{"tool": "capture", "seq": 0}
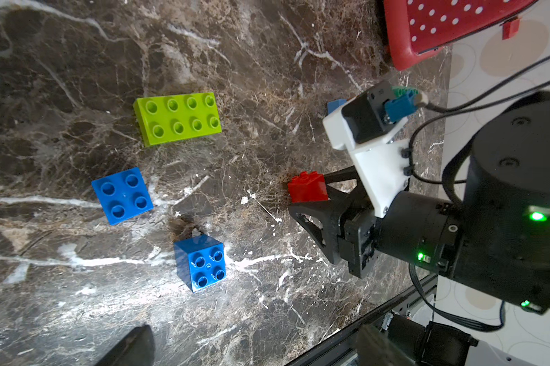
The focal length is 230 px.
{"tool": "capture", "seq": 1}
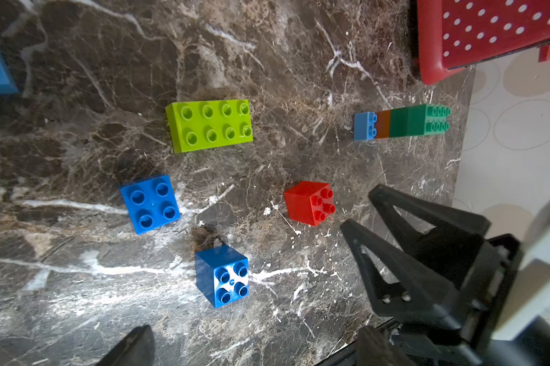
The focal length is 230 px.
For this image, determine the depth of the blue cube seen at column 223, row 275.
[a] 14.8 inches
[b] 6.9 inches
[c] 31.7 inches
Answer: [b] 6.9 inches
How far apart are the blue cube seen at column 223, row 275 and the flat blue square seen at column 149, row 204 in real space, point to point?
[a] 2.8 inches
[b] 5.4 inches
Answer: [a] 2.8 inches
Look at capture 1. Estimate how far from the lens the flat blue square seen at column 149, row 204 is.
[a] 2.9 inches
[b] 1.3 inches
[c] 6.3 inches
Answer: [c] 6.3 inches
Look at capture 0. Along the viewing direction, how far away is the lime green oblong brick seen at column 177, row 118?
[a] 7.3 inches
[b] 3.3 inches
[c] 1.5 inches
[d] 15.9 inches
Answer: [a] 7.3 inches
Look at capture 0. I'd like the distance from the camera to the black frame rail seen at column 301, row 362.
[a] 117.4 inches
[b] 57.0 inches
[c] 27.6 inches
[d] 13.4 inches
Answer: [d] 13.4 inches
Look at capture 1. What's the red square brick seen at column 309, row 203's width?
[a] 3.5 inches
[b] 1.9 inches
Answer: [b] 1.9 inches
